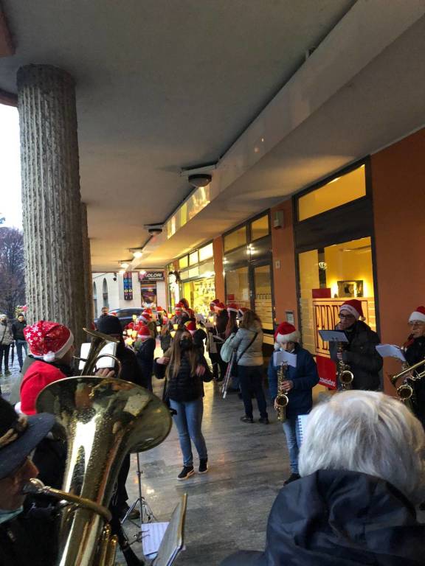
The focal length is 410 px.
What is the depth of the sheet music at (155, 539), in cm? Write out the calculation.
Edges: (153, 522), (153, 558)
True size ≈ 26.2 cm
Size in the image = 558 - 522 = 36 px
Distance from the camera = focal length · true size / size in the image = 410 · 26.2 / 36 = 298.4 cm
